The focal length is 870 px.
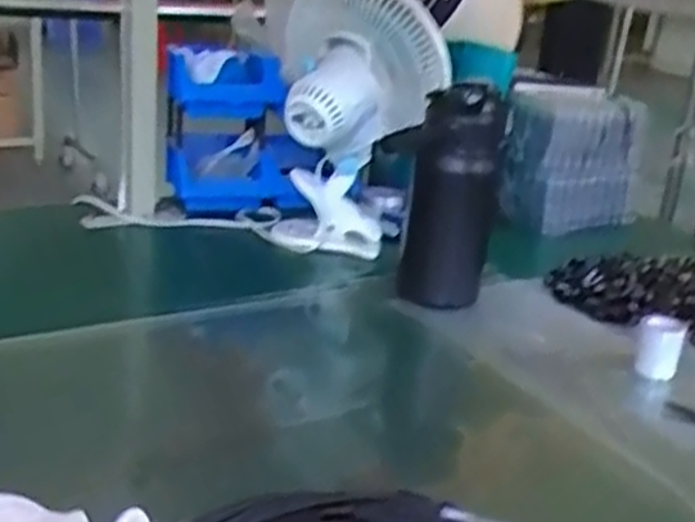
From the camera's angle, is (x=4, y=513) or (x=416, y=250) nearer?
(x=4, y=513)

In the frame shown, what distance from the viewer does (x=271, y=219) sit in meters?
1.185

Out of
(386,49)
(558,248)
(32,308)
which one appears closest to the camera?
(386,49)

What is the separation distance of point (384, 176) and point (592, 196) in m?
0.307

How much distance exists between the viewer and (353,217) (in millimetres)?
1129

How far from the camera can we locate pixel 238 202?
3.912ft

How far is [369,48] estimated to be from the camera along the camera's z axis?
1003mm

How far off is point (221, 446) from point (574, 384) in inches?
14.18

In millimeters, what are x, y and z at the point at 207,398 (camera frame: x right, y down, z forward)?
(-135, 132, 847)

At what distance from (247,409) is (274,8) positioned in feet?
1.998

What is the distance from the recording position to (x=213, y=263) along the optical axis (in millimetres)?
1195

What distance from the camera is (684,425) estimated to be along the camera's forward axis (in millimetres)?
779

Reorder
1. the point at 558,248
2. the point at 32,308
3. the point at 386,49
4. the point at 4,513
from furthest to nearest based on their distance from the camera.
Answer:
the point at 558,248 > the point at 32,308 > the point at 386,49 > the point at 4,513

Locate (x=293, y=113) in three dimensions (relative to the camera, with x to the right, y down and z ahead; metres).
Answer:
(-0.061, -0.167, 0.987)

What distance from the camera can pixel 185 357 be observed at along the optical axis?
82.8cm

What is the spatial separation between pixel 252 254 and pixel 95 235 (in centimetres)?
21.2

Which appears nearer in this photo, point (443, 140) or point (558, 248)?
point (443, 140)

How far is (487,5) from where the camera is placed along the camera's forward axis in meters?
1.154

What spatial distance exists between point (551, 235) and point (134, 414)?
0.682 m

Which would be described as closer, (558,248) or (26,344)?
(26,344)

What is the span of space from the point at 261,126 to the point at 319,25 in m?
0.199

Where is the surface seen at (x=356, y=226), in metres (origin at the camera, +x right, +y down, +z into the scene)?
(0.012, -0.045, 1.120)

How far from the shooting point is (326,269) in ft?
3.597
